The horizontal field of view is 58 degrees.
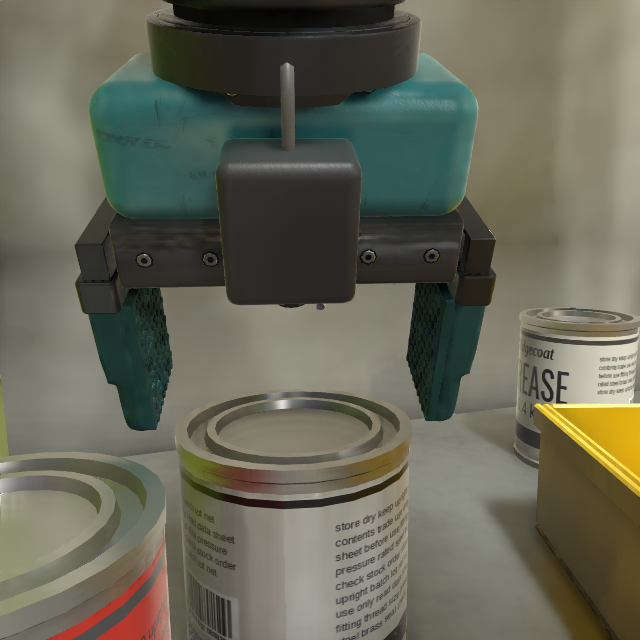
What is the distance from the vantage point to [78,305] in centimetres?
39.9

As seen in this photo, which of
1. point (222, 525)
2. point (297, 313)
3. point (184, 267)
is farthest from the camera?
point (297, 313)

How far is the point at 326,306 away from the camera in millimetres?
458

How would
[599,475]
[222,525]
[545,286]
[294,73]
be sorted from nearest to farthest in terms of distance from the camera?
[294,73], [222,525], [599,475], [545,286]

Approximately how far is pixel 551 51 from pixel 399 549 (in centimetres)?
45.4

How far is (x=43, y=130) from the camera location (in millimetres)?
377

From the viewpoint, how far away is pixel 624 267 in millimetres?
547

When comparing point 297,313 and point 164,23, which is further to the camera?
point 297,313

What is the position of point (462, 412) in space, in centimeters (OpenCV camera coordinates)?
(12.8, 8.3, 51.4)

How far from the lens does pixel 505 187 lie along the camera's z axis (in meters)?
0.493

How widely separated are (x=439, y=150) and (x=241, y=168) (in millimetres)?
52

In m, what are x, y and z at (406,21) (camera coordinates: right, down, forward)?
(0.021, -0.072, 0.139)

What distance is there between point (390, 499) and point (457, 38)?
401 mm

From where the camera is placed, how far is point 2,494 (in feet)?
0.472

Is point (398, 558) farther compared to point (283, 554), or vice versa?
point (398, 558)

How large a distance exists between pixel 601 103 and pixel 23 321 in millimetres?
506

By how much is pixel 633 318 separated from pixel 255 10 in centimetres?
33.7

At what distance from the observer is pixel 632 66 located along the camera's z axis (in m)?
0.515

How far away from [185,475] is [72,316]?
249 millimetres

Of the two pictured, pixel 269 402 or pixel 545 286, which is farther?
pixel 545 286

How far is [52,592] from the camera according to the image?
0.099 metres

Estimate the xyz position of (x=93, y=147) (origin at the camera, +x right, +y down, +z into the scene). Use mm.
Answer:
(-153, -116, 387)

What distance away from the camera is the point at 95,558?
0.109 meters
